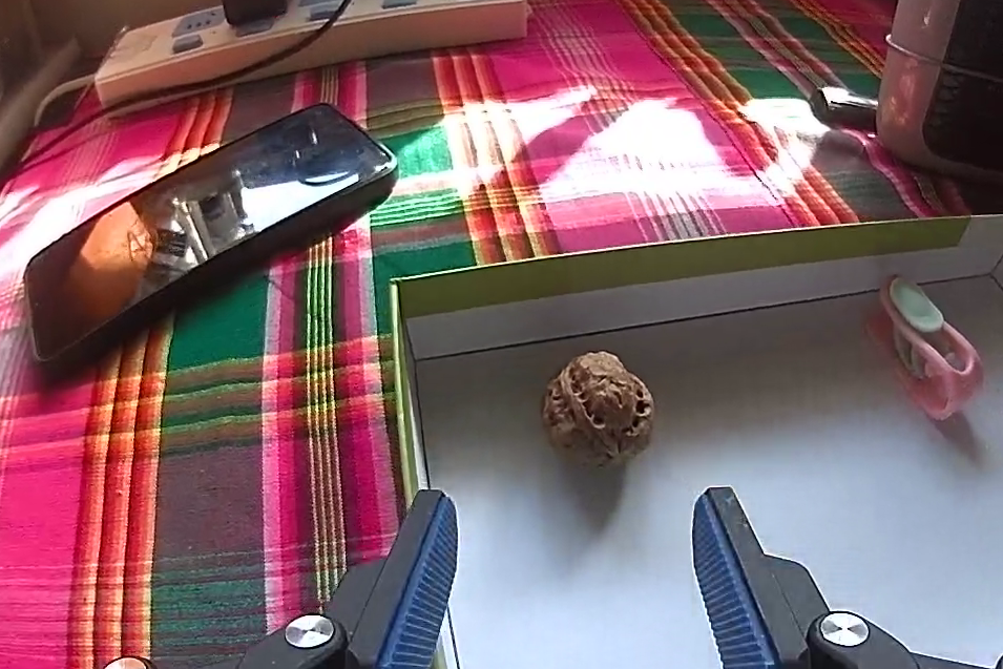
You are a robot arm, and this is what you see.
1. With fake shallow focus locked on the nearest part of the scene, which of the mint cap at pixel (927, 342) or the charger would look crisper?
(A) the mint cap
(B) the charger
A
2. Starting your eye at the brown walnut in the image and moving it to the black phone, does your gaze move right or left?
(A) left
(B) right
A
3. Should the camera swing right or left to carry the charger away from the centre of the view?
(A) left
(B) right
B
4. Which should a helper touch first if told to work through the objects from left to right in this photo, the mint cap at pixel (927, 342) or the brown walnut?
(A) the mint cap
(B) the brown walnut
B
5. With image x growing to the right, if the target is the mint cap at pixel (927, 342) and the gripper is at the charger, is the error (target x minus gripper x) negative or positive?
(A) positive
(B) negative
A
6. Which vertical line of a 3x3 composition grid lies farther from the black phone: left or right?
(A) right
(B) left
A
